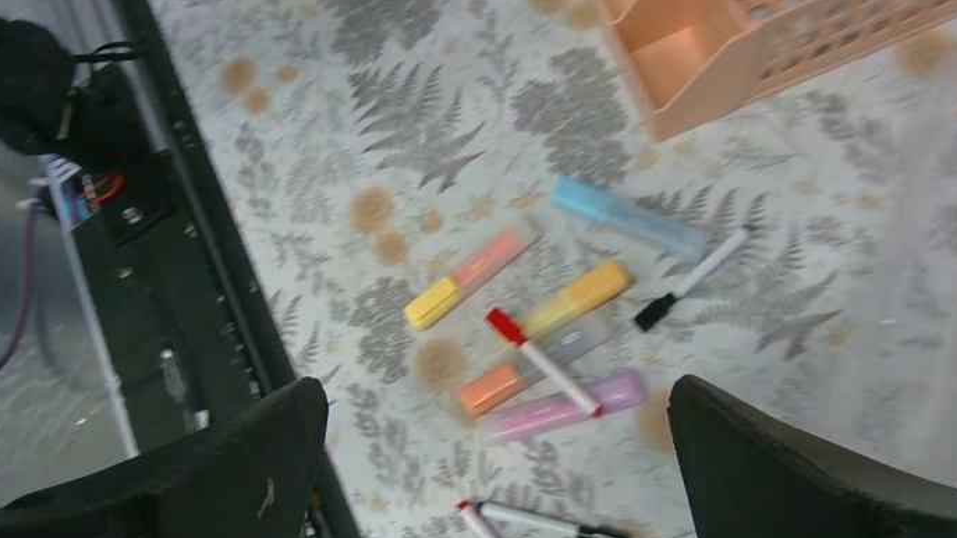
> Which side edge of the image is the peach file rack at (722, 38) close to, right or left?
right
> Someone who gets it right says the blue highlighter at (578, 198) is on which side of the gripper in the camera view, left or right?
right
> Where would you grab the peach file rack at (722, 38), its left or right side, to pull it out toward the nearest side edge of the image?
right
